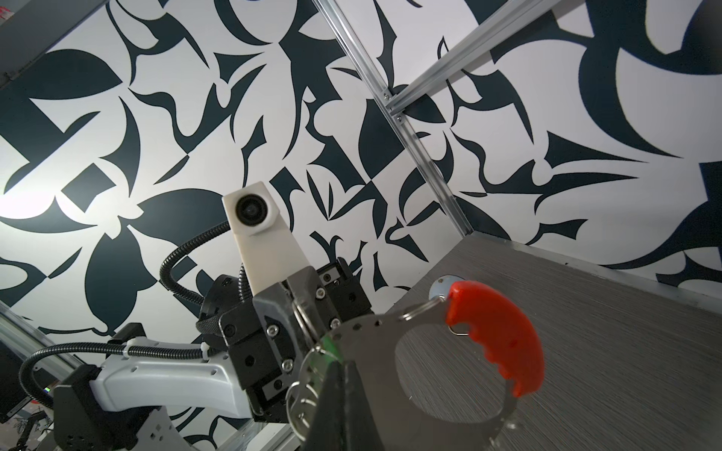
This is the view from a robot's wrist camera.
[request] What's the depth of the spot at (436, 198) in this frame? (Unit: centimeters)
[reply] 76.9
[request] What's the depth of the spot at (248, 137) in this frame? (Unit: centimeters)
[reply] 63.8
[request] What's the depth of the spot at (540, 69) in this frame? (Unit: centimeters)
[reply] 33.5
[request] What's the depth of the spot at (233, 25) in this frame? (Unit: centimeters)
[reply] 59.4
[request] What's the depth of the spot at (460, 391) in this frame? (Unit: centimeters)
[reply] 42.8
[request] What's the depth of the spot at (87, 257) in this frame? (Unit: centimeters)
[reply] 60.8
